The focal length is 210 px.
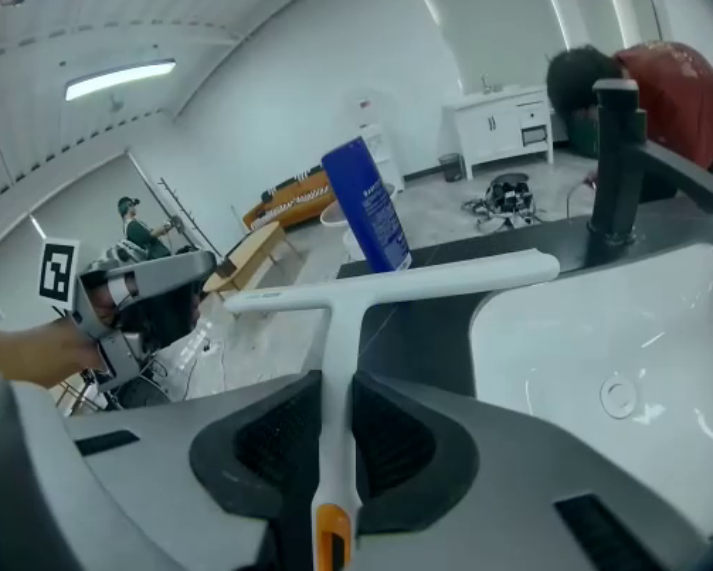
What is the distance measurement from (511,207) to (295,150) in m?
2.778

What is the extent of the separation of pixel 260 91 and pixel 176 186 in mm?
2079

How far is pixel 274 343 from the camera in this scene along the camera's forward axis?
1521 mm

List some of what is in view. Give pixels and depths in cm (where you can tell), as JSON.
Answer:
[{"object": "white squeegee", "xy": [389, 289]}, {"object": "dark counter", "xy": [447, 328], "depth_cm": 24.1}, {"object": "white sink", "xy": [615, 359]}]

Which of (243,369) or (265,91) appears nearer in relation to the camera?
(243,369)

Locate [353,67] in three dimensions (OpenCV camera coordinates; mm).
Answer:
(30, -2533, 1786)

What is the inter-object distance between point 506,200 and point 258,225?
3015 millimetres

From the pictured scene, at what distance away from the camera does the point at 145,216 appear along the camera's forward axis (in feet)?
7.663

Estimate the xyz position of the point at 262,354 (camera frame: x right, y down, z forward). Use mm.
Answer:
(-682, 526, 1470)

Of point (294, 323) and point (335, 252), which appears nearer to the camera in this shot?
point (294, 323)

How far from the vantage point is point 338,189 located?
0.548ft

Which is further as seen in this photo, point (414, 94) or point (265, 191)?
point (265, 191)

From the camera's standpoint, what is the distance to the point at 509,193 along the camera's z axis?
138.1 cm

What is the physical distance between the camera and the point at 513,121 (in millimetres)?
1523

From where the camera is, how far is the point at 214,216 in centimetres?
331.9

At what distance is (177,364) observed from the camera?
1.749m

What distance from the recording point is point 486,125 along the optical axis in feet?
5.375

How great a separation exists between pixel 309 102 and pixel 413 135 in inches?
55.36
